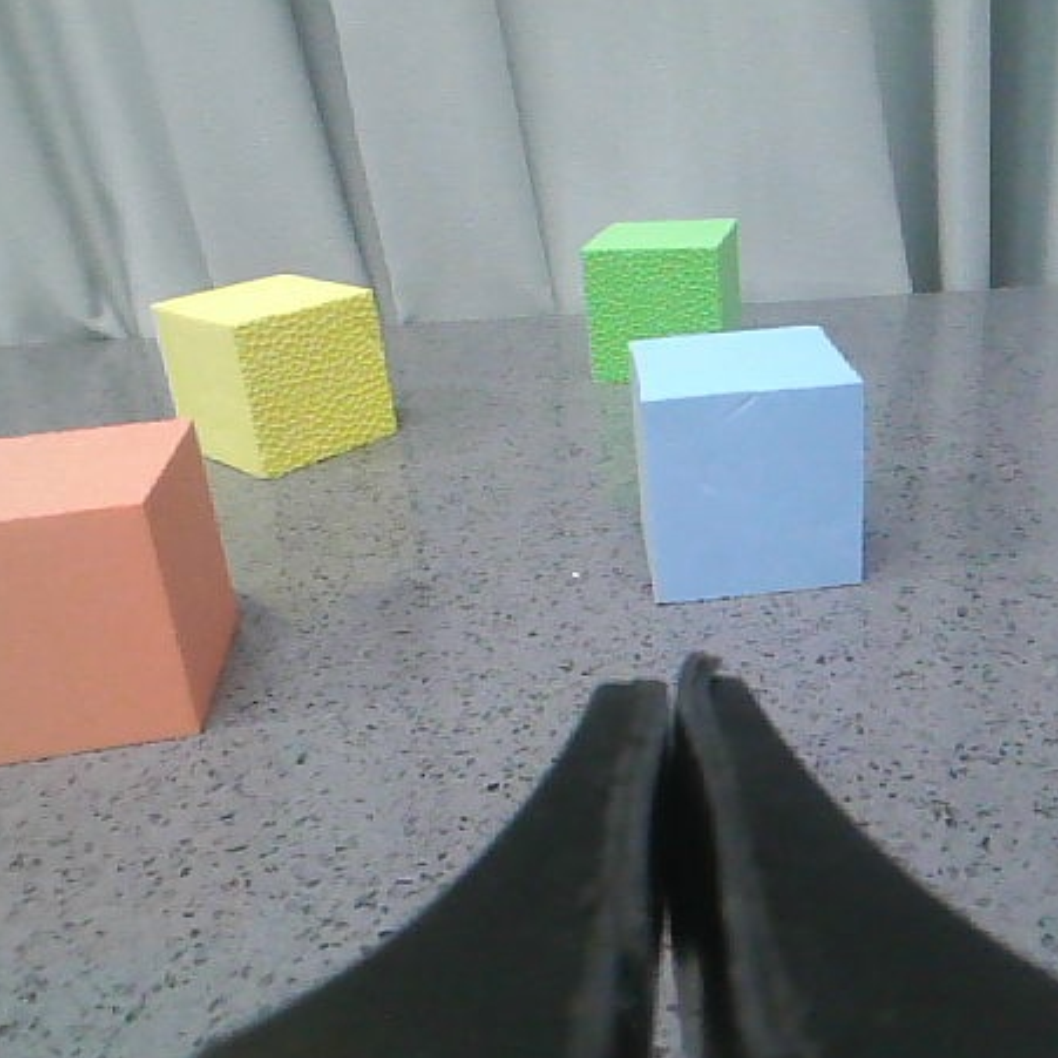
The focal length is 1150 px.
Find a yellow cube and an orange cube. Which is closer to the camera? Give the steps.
Yellow cube: pixel (275, 371), depth ≈ 42.6 cm
Orange cube: pixel (59, 589), depth ≈ 26.0 cm
Compare the depths: 26.0 < 42.6
Closer: orange cube
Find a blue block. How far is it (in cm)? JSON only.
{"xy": [749, 460], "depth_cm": 31.0}
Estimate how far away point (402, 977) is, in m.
0.065
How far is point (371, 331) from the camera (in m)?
0.453
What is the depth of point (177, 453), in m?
0.290
